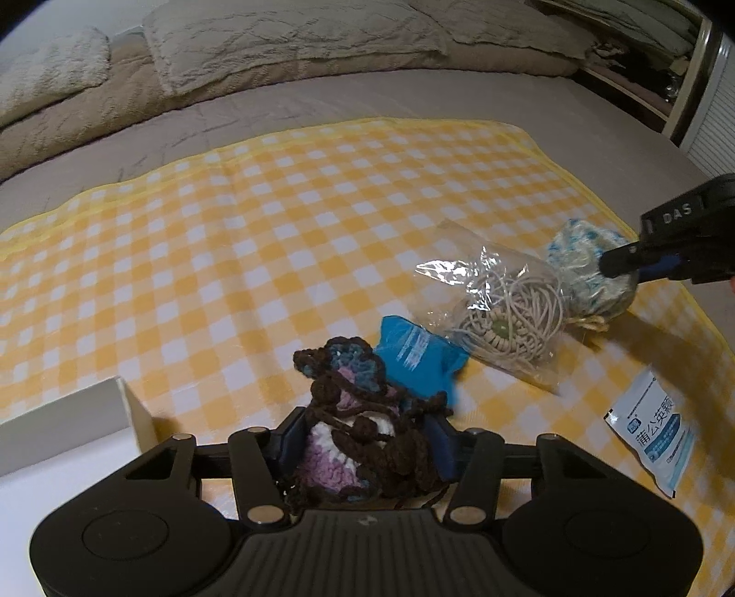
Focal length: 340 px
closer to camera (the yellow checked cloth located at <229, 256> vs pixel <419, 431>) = Pixel <419, 431>.
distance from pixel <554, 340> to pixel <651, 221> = 4.0 inches.
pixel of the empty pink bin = Can't see any empty pink bin.
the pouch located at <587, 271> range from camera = 8.3 inches.
